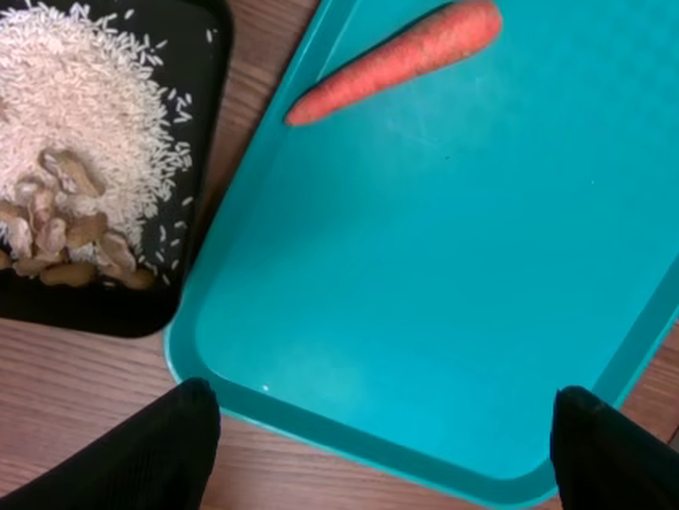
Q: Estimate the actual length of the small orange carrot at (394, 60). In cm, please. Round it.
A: 13 centimeters
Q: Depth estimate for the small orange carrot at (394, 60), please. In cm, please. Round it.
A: 28 centimeters
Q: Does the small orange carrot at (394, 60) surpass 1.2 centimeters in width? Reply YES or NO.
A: YES
